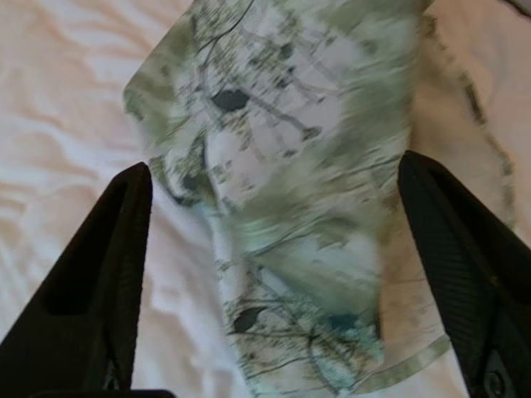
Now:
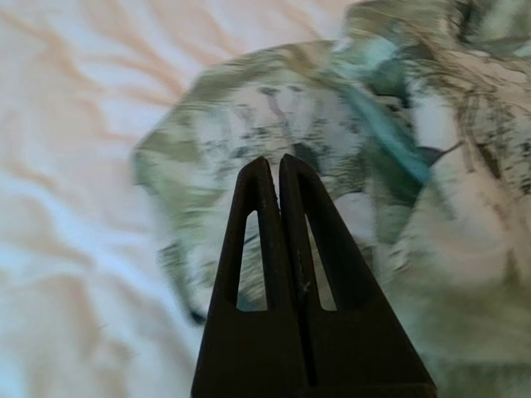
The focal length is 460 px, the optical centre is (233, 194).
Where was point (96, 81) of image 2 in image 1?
[80, 43]
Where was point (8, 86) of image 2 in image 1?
[8, 50]
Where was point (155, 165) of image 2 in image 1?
[143, 100]
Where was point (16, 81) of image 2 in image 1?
[14, 46]
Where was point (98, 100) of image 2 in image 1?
[84, 58]
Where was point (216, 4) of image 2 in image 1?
out of view
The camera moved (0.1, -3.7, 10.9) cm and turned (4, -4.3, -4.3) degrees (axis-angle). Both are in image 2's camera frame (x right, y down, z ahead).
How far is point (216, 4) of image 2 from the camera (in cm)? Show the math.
In image 1: out of view, so can't triangulate
Estimated depth: about 41.6 cm
